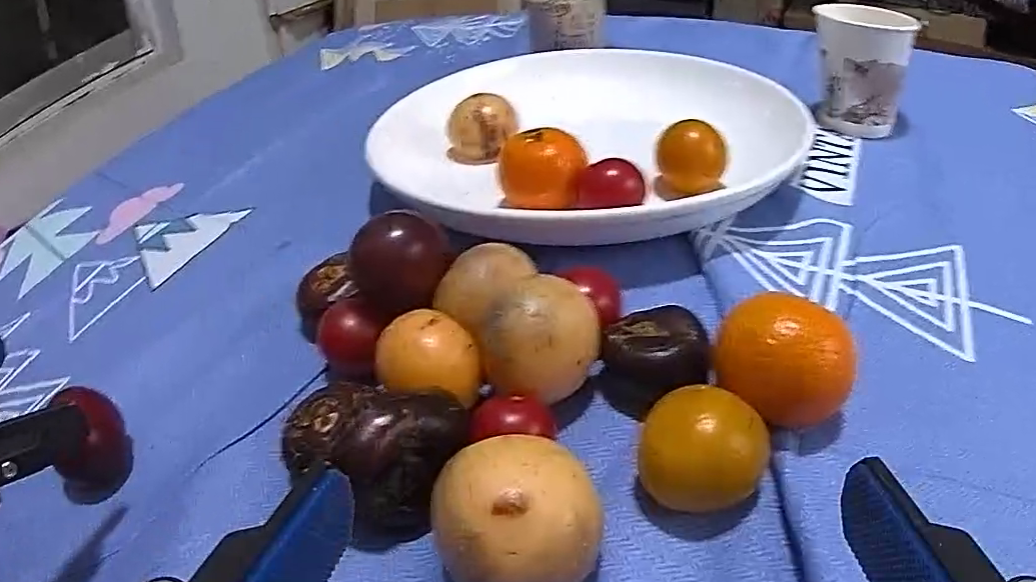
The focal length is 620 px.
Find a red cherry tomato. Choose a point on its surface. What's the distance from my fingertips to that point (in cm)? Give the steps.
Where the fingertips would meet: at (604, 463), depth ≈ 12.9 cm
Red cherry tomato: at (609, 182), depth ≈ 27.6 cm
Ahead = object depth - fingertip depth = 27.6 - 12.9 = 14.7 cm
Right of the fingertips ≈ 0.3 cm
Down from the fingertips ≈ -8.7 cm
Total distance = sqrt(ahead^2 + right^2 + down^2) = sqrt(14.7^2 + 0.3^2 + (-8.7)^2) = 17.1 cm
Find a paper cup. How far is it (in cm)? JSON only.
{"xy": [865, 42], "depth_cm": 34.7}
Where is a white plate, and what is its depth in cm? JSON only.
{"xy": [615, 100], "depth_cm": 42.7}
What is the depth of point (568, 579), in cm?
14.1
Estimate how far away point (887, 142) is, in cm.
38.2
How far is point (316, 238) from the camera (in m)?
0.314
